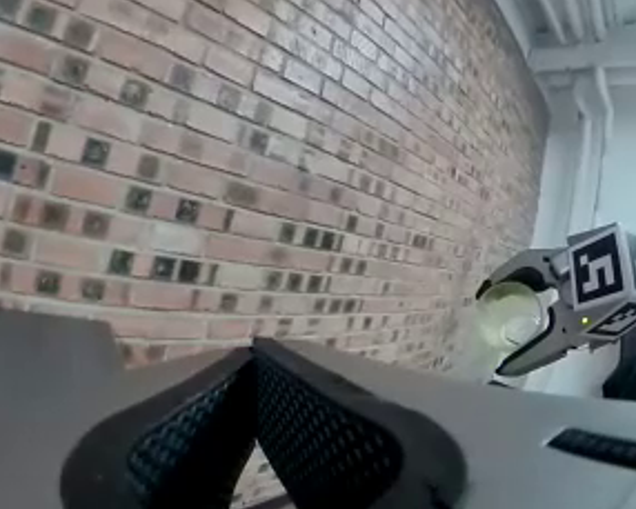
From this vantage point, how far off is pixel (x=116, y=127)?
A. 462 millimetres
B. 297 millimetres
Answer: A
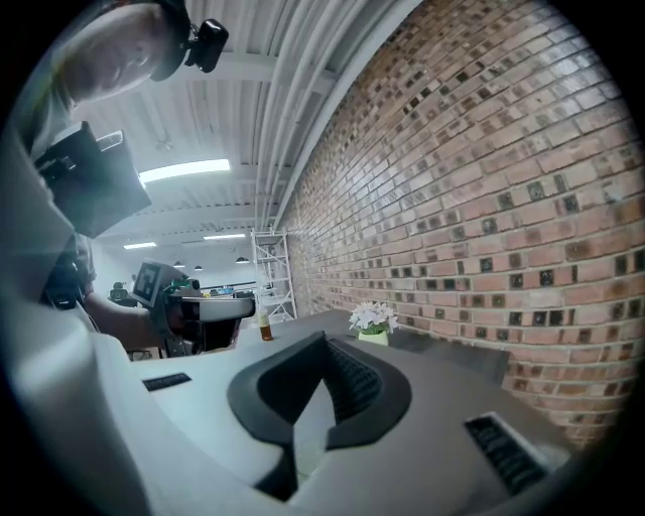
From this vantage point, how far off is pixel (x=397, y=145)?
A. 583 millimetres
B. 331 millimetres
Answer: A
